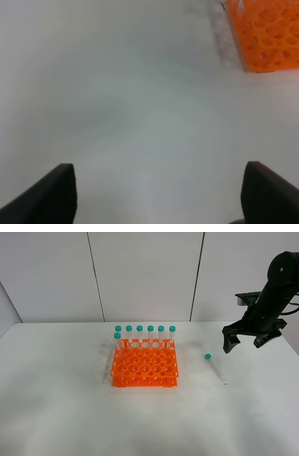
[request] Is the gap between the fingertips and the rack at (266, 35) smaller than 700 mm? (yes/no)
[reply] yes
